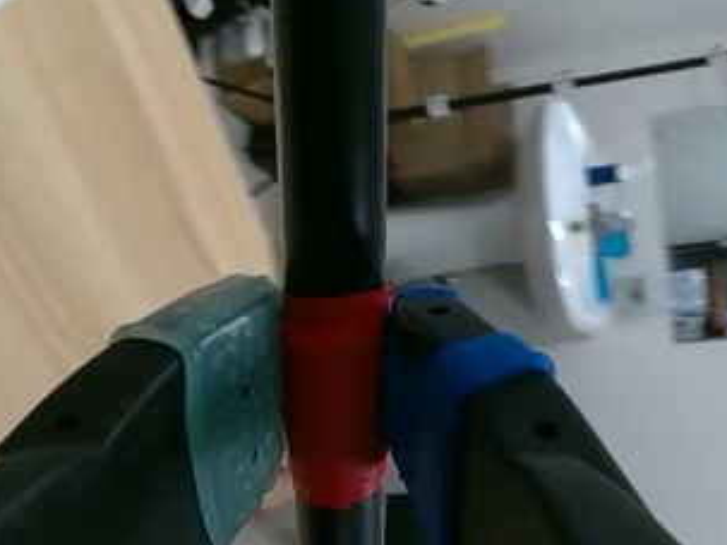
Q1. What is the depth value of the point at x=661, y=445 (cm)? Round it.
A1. Estimated at 258 centimeters.

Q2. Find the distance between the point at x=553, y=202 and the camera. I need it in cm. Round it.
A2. 227 centimeters.

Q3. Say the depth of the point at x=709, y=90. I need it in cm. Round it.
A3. About 266 centimeters from the camera.

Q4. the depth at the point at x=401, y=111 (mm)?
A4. I'd say 2021 millimeters.

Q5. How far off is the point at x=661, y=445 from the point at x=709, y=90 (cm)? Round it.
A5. Approximately 103 centimeters.

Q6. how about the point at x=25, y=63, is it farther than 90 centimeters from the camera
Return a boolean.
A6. false

